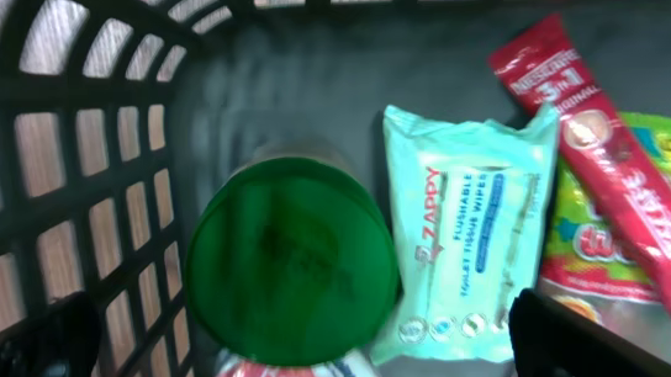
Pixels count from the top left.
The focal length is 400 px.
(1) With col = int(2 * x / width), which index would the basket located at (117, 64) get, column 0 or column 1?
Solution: Column 0.
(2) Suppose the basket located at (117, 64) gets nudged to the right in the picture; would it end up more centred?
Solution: Yes.
